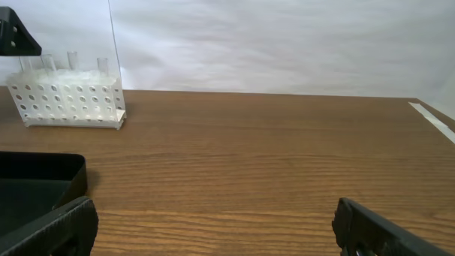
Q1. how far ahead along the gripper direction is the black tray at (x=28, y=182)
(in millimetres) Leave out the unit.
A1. 155

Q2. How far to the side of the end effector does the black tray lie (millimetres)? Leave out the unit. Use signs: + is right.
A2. -264

